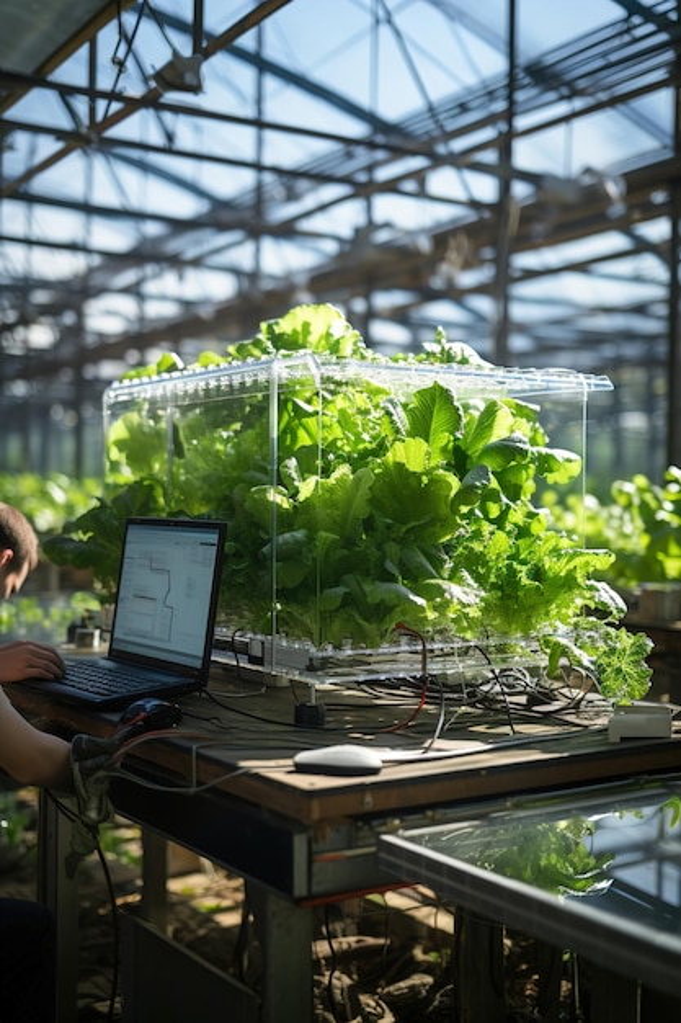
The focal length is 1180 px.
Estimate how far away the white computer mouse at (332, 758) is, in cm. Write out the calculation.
Opposite edges: (292, 761), (383, 761)
True span ≈ 11.0 cm
Span in the image = 383 - 292 = 91 px
Distance from the camera = focal length * true span / span in the image = 1180 * 11.0 / 91 = 142.6 cm
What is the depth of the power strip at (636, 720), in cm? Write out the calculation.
Opposite edges: (607, 724), (672, 719)
True span ≈ 9.2 cm
Span in the image = sqrt((672 - 607)^2 + (724 - 719)^2) = 65 px
Distance from the camera = focal length * true span / span in the image = 1180 * 9.2 / 65 = 167.0 cm
